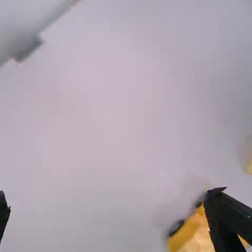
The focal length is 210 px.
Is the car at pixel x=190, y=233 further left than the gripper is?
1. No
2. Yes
1.

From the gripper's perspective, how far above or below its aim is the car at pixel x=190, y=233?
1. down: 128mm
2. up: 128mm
1.

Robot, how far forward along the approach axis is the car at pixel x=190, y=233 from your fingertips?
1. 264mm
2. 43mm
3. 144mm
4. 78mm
4.

